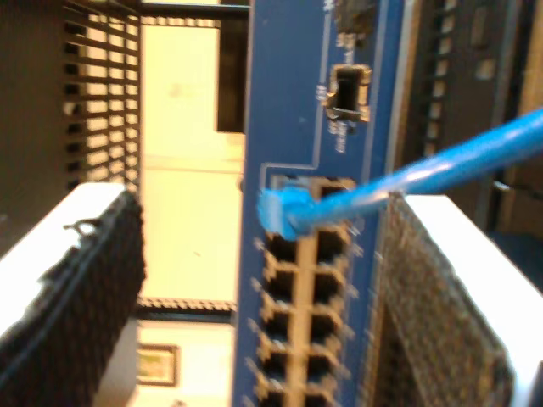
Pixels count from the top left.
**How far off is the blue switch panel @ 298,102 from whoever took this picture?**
About 0.5 ft.

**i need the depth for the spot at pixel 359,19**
About 0.5 ft.

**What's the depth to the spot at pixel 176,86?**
About 7.5 ft.

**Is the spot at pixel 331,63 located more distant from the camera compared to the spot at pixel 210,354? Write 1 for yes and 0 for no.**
0

